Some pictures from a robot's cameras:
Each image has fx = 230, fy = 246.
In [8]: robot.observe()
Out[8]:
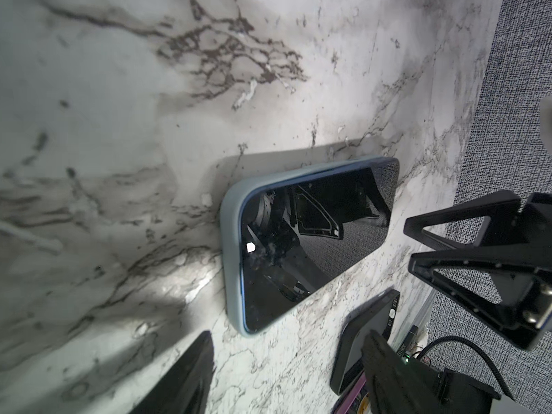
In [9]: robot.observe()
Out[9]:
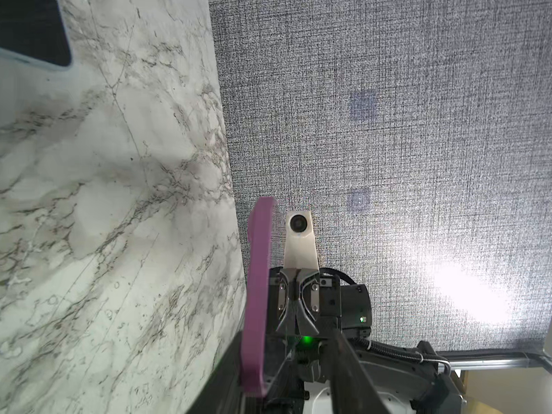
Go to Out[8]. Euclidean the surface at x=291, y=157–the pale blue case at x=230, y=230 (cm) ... 5.2
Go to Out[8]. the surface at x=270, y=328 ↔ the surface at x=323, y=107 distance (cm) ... 12.6
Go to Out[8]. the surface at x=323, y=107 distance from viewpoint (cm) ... 13.1
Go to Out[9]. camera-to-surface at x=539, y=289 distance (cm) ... 65.4
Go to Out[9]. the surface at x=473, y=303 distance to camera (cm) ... 67.9
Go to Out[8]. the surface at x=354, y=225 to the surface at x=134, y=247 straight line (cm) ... 12.1
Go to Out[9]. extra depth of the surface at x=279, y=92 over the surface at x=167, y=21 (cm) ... 26.4
